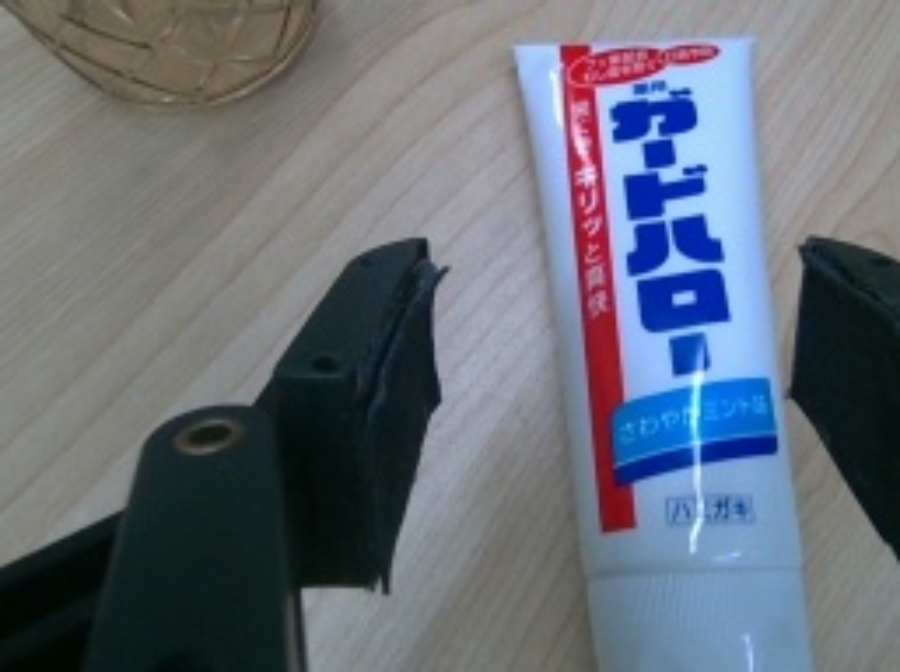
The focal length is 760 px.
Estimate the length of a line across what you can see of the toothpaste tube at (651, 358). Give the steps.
True span ~ 4.3 cm
Edges: (564, 367), (776, 347)
Span in the image = sqrt((776 - 564)**2 + (367 - 347)**2) = 213 px
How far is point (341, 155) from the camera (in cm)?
19.2
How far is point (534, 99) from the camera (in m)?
0.183
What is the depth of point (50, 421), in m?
0.167
